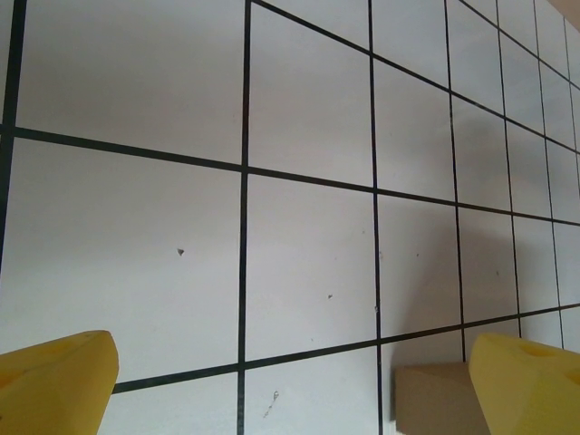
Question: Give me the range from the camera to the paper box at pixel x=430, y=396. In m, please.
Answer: 0.219 m.

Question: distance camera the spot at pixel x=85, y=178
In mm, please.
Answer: 146 mm.

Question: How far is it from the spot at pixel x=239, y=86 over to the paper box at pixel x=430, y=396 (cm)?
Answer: 21.5 cm.

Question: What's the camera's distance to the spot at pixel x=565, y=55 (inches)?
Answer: 19.4 in.

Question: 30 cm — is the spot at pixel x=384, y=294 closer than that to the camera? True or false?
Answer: True.

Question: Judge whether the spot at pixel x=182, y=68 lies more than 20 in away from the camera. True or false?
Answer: False.

